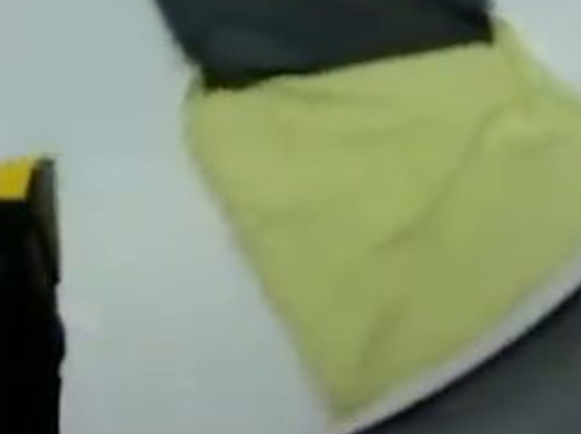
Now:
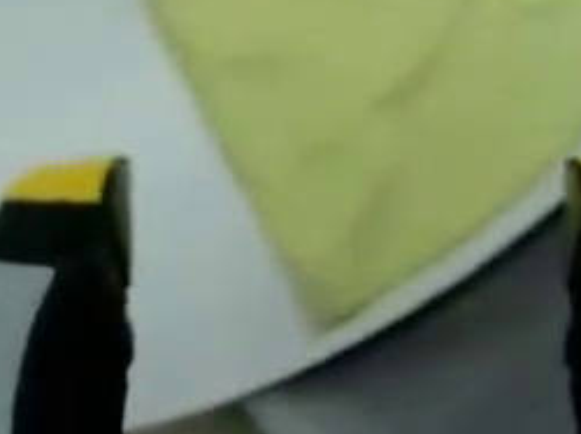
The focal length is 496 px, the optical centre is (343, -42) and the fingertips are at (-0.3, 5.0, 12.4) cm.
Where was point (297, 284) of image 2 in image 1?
[320, 380]
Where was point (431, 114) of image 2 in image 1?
[440, 246]
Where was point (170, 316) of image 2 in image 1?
[207, 402]
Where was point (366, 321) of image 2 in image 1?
[383, 405]
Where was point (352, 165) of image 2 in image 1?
[369, 291]
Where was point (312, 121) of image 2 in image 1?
[335, 257]
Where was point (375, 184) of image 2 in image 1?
[390, 304]
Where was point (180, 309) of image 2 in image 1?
[216, 397]
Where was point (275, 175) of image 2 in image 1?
[304, 301]
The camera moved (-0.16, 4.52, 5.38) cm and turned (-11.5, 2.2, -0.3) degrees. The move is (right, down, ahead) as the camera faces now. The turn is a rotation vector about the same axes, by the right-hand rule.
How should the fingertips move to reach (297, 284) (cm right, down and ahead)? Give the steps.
Same point in image 1: (320, 380)
Lens distortion: too large to triangulate
Depth by eye: about 18.2 cm
Right of the camera: about -2.0 cm
Down from the camera: about 14.3 cm
From the fingertips = (right, down, depth) - fingertips = (-2.0, 14.3, 18.2) - (-0.3, 5.0, 12.4) = (-1.7, 9.3, 5.8) cm
Between the fingers? no
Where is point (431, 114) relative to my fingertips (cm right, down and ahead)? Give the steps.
Same point in image 1: (440, 246)
Lens distortion: too large to triangulate
Depth by eye: about 26.6 cm
Right of the camera: about 4.9 cm
Down from the camera: about 8.8 cm
From the fingertips = (right, down, depth) - fingertips = (4.9, 8.8, 26.6) - (-0.3, 5.0, 12.4) = (5.2, 3.8, 14.2) cm
Between the fingers? no
